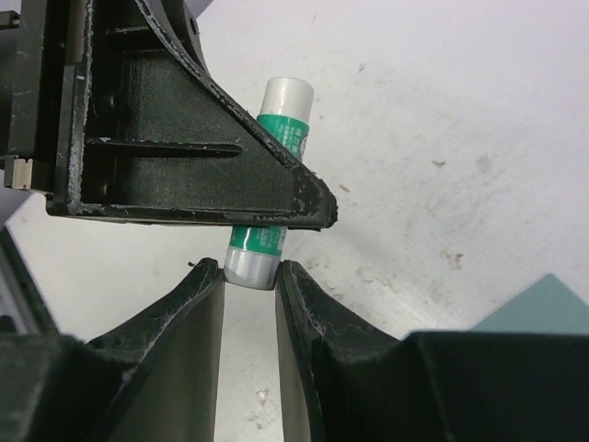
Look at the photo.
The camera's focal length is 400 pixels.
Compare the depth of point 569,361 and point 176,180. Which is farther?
Point 176,180
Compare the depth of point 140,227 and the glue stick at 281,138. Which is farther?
Point 140,227
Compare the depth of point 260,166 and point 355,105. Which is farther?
Point 355,105
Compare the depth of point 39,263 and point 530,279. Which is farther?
Point 39,263
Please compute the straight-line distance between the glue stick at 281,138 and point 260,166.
1.4 cm
